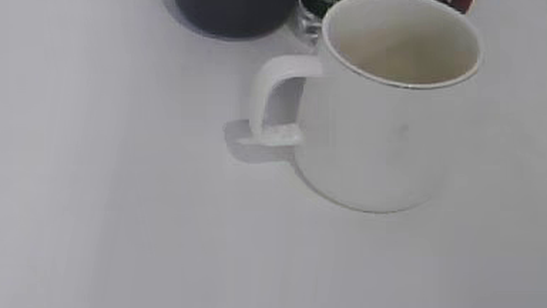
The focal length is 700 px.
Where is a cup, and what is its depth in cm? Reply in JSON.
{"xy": [395, 59], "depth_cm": 39.7}
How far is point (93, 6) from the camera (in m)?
0.50
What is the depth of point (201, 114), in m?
0.43
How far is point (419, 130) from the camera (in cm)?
34.5
